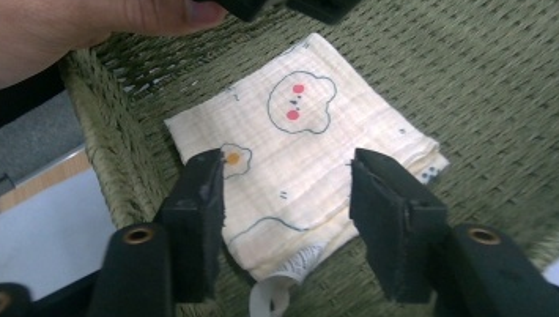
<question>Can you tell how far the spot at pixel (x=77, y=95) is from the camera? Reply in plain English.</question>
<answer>15.4cm, roughly.</answer>
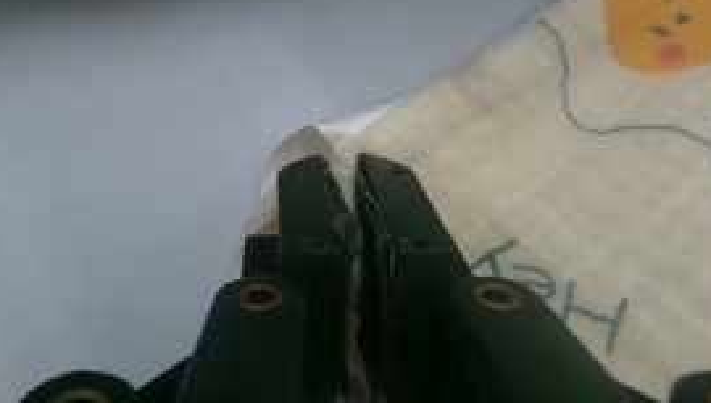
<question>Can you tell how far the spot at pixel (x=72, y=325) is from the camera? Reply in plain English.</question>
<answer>13.0cm, roughly.</answer>
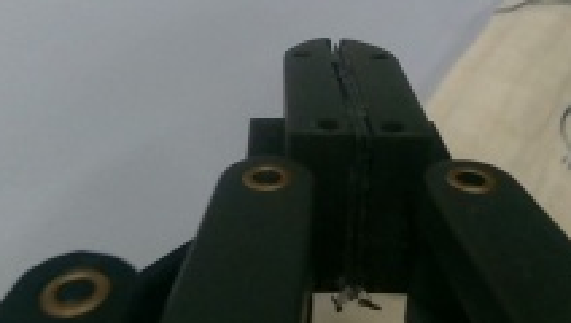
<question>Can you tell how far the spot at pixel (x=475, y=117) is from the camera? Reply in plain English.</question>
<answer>16.2cm, roughly.</answer>
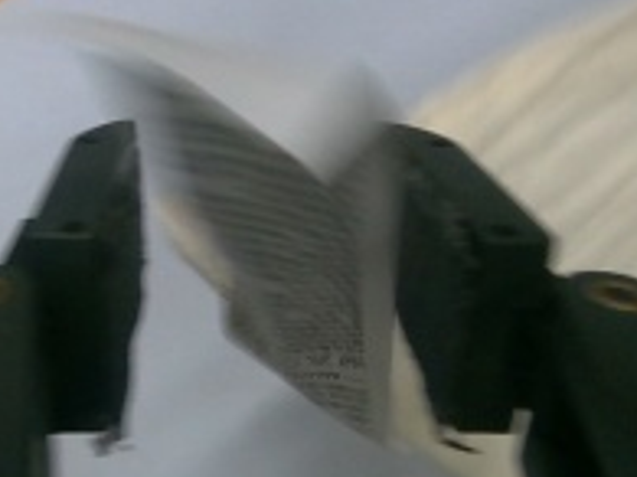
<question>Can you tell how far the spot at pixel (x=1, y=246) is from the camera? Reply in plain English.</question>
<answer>21.3cm, roughly.</answer>
